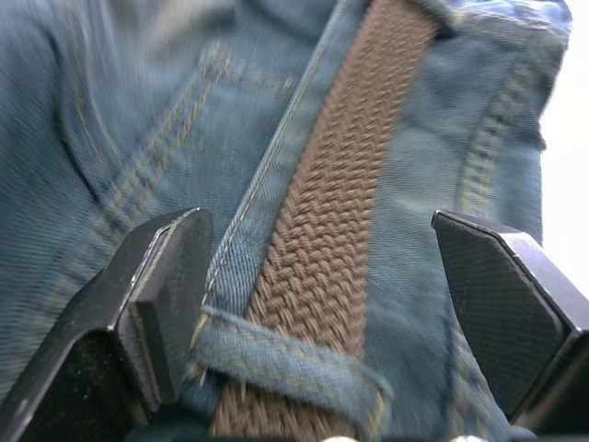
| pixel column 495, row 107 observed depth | 17.7 cm |
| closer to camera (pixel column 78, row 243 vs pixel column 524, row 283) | pixel column 524, row 283 |
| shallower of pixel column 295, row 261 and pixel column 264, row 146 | pixel column 295, row 261 |
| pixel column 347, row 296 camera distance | 11.4 cm |
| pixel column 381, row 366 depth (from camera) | 10.8 cm |
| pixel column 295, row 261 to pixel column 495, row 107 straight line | 13.5 cm |
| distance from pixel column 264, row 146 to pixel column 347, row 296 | 6.6 cm |
